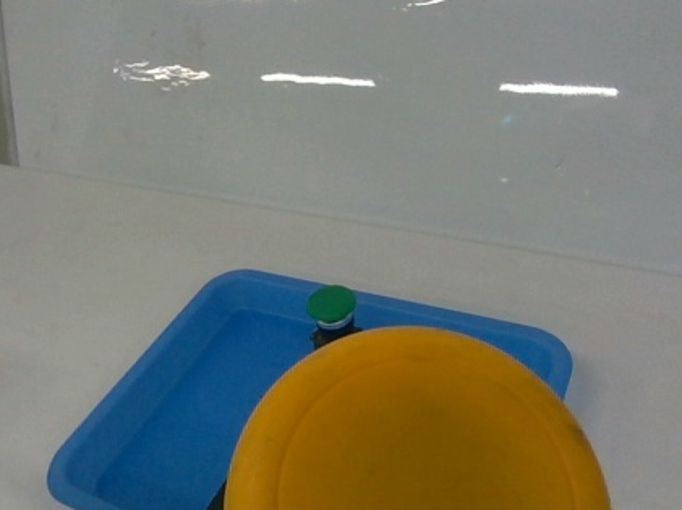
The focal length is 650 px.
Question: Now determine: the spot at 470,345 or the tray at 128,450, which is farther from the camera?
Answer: the tray at 128,450

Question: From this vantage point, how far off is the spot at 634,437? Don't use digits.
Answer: forty-four centimetres

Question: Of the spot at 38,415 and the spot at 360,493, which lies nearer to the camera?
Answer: the spot at 360,493

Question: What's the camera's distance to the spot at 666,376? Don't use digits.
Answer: forty-eight centimetres

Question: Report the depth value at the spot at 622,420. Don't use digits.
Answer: forty-six centimetres

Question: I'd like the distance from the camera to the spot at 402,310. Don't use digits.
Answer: fifty-three centimetres

